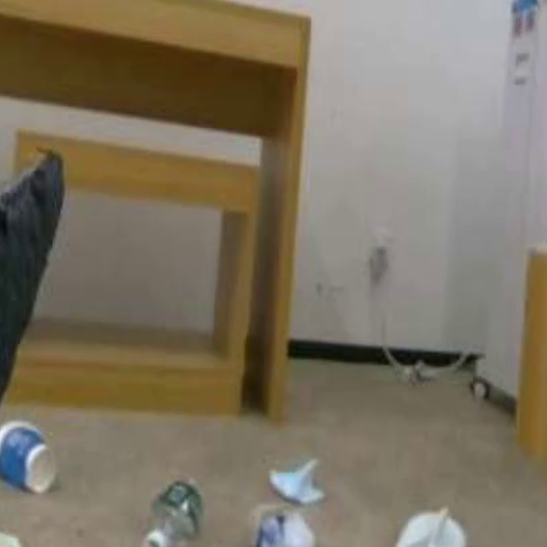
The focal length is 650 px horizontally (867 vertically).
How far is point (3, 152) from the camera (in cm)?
214.5
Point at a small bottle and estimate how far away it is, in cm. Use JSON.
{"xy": [178, 509], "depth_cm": 108.3}
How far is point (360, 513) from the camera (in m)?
1.261
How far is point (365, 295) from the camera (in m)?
2.450
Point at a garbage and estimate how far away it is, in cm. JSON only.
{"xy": [20, 456], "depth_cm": 116.4}
